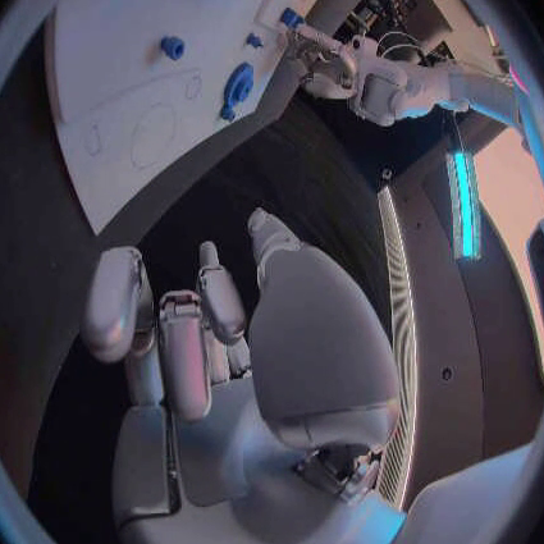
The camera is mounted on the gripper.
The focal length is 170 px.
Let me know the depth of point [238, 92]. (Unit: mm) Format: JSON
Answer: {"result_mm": 201}
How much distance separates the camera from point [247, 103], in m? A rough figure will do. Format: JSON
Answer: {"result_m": 0.29}
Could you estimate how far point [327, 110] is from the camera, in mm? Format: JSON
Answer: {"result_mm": 2176}
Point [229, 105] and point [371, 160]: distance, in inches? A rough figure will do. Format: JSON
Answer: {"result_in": 115}
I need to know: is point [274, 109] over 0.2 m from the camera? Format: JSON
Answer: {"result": true}
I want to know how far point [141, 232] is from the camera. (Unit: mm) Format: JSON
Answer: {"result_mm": 232}
